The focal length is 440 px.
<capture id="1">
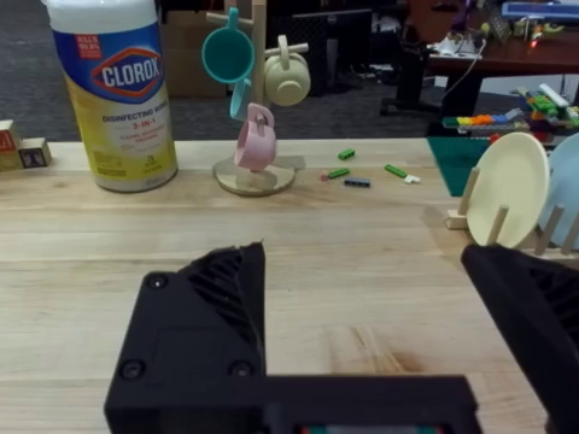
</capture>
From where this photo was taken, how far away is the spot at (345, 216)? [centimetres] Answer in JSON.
{"value_cm": 50.6}
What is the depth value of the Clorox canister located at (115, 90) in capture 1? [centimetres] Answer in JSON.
{"value_cm": 45.9}
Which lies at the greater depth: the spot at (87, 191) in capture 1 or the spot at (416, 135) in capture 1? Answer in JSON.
{"value": "spot at (416, 135) in capture 1"}
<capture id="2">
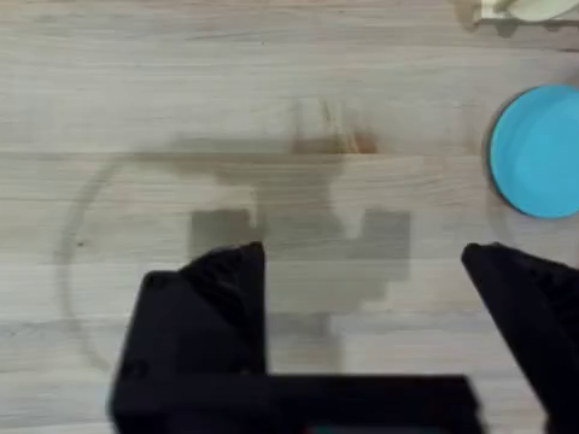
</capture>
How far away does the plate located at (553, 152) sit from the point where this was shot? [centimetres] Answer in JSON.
{"value_cm": 40.0}
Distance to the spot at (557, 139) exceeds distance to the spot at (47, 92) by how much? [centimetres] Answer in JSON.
{"value_cm": 5.6}
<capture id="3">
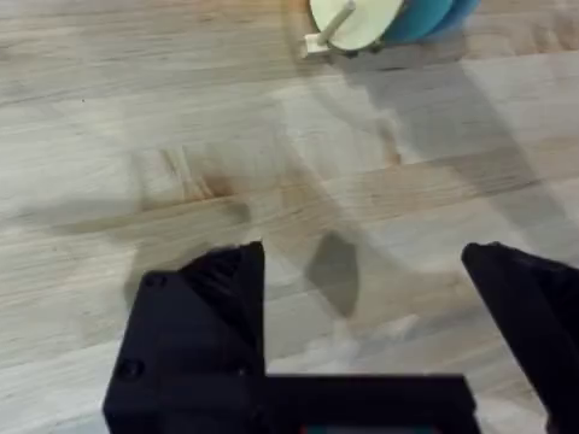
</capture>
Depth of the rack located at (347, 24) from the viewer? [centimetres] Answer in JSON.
{"value_cm": 34.6}
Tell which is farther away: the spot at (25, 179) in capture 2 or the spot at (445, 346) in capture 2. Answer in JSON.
{"value": "spot at (445, 346) in capture 2"}
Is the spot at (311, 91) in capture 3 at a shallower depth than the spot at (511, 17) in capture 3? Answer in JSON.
{"value": true}
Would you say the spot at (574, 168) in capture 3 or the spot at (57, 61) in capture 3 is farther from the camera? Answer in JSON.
{"value": "spot at (574, 168) in capture 3"}
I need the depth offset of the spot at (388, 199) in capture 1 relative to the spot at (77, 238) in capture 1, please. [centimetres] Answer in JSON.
{"value_cm": 7.7}
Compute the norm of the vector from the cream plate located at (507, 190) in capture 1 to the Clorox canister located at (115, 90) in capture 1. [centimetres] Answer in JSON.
{"value_cm": 40.8}
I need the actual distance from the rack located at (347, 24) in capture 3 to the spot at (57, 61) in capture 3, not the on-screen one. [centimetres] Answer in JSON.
{"value_cm": 22.2}
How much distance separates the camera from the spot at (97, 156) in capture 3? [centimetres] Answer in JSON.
{"value_cm": 32.4}
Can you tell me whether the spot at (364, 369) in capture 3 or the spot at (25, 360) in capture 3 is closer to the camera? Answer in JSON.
{"value": "spot at (25, 360) in capture 3"}
